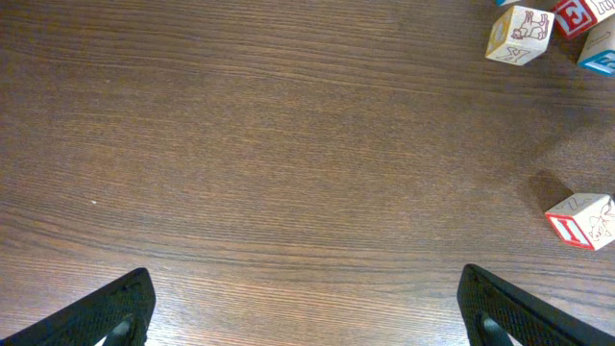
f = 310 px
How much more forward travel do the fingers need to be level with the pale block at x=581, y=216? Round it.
The pale block at x=581, y=216: 12 cm.
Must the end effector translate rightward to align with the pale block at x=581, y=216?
yes
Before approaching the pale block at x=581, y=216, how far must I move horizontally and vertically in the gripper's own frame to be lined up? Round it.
Move 20 cm right and 6 cm down.
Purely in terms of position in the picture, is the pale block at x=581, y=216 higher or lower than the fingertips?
The pale block at x=581, y=216 is higher in the picture.
